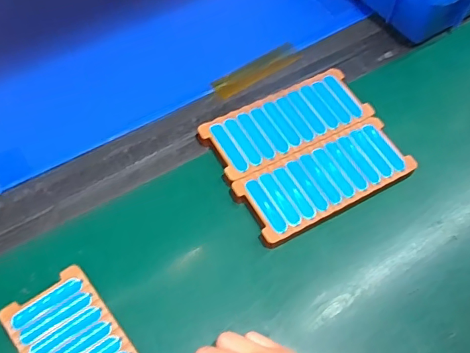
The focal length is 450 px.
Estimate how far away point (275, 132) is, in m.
0.469
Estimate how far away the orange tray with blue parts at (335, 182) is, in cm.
45.0
